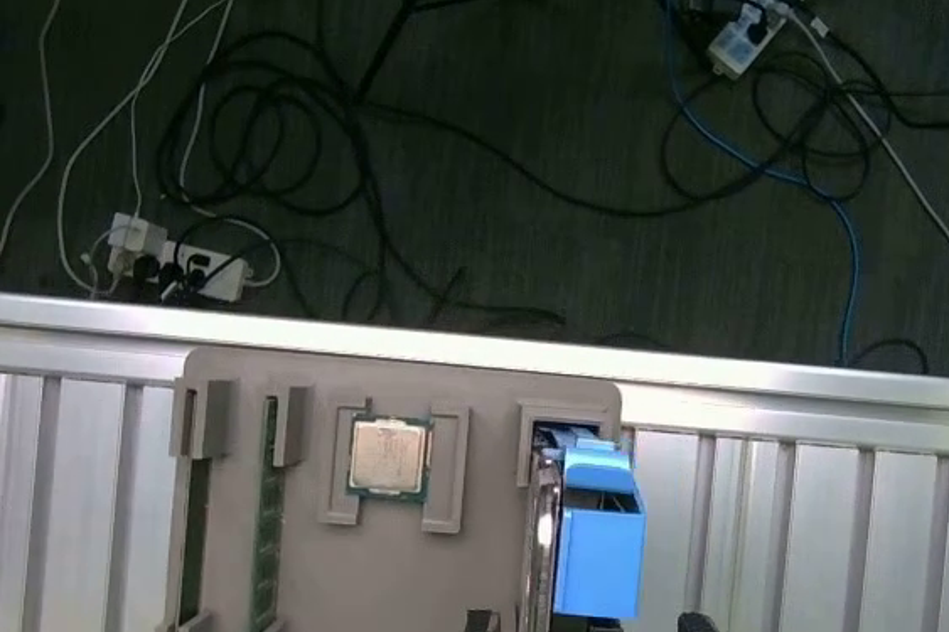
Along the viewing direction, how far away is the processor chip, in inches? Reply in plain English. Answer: The estimated depth of the processor chip from the camera is 11.8 inches.
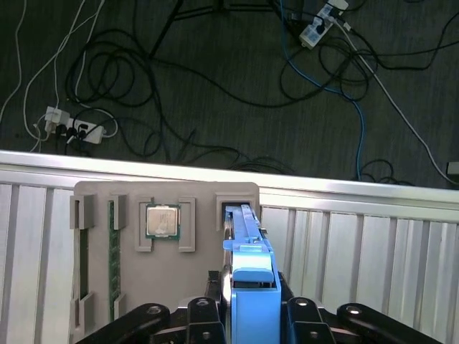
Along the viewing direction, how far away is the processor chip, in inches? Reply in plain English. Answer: The estimated depth of the processor chip from the camera is 11.9 inches.
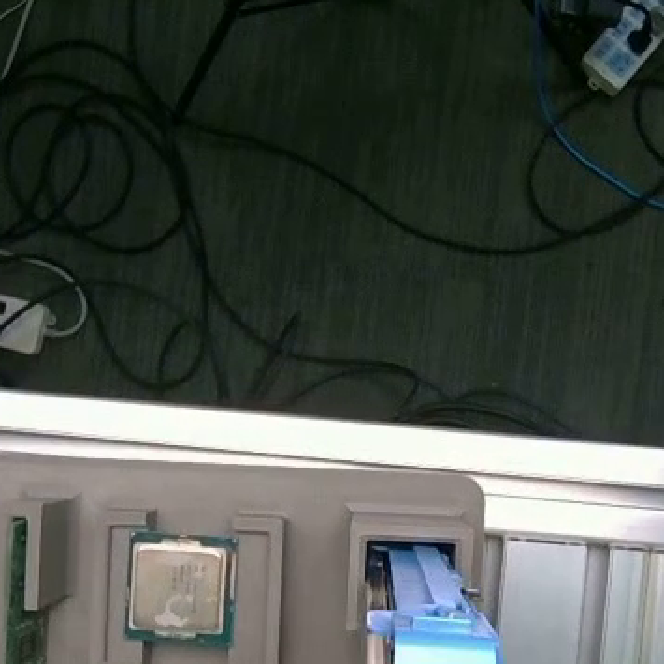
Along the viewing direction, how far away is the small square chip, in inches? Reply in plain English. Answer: The estimated depth of the small square chip from the camera is 9.7 inches.
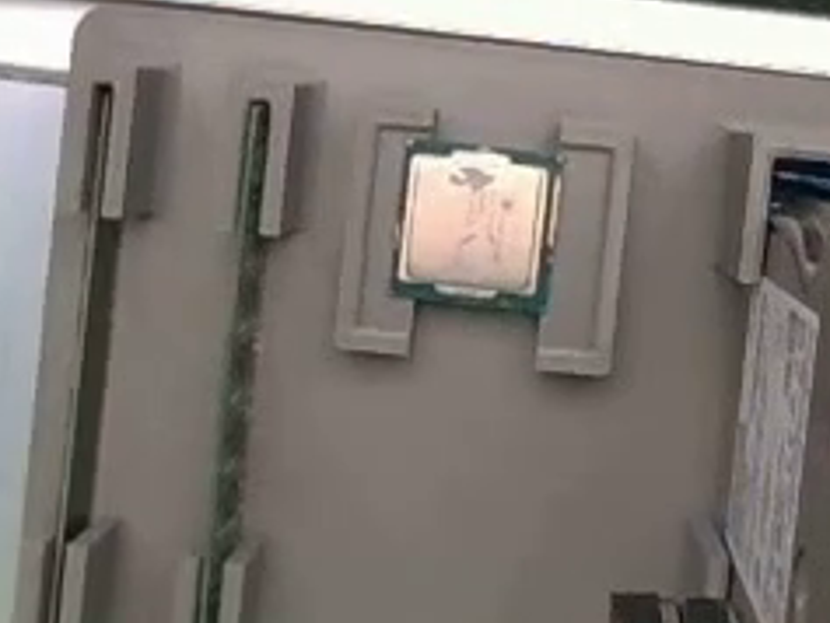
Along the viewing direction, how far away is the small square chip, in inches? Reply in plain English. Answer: The estimated depth of the small square chip from the camera is 12.6 inches.
